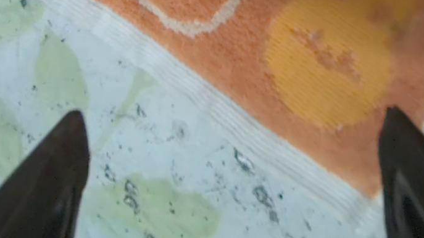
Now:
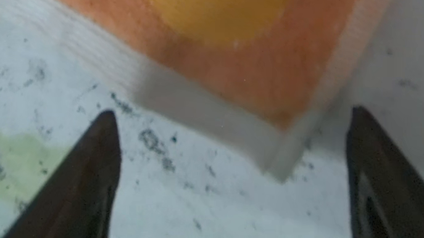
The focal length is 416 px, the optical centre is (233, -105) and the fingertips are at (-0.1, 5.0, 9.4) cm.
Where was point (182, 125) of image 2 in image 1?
[289, 185]
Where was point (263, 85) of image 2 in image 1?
[357, 161]
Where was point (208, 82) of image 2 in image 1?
[315, 154]
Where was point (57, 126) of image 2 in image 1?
[187, 174]
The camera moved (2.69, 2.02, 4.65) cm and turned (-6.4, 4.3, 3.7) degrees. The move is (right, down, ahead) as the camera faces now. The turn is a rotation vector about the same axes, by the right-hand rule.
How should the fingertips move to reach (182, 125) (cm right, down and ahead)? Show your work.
Match in image 1: (289, 185)
Lens distortion: small
With the camera's turn undone = (289, 185) rotated by (6.4, -4.3, -3.7) degrees = (271, 116)
Parallax in x = 271 - 182 = 89 px
Pixels from centre = 271 - 233 = 38 px
Depth = (focal length × move right - pixels from centre × move ahead) / parallax = (416 × 2.69 - 38 × 4.65) / 89 = (1119.04 - 176.7) / 89 = 942.34 / 89 = 10.6 cm
Right of the camera ≈ -1.3 cm
Down from the camera ≈ 5.5 cm
From the fingertips = (right, down, depth) - fingertips = (-1.3, 5.5, 10.6) - (-0.1, 5.0, 9.4) = (-1.2, 0.5, 1.2) cm
If I closed now, would that point be between the fingertips? maybe
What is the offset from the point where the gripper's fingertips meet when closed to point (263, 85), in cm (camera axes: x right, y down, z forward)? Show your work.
Match in image 1: (357, 161)
Lens distortion: small
With the camera's turn undone = (357, 161) rotated by (6.4, -4.3, -3.7) degrees = (331, 89)
Parallax in x = 331 - 263 = 68 px
Pixels from centre = 331 - 233 = 98 px
Depth = (focal length × move right - pixels from centre × move ahead) / parallax = (416 × 2.69 - 98 × 4.65) / 68 = (1119.04 - 455.7) / 68 = 663.34 / 68 = 9.8 cm
Right of the camera ≈ 0.7 cm
Down from the camera ≈ 4.2 cm
From the fingertips = (right, down, depth) - fingertips = (0.7, 4.2, 9.8) - (-0.1, 5.0, 9.4) = (0.8, -0.8, 0.4) cm
If I closed now, would that point be between the fingertips? maybe
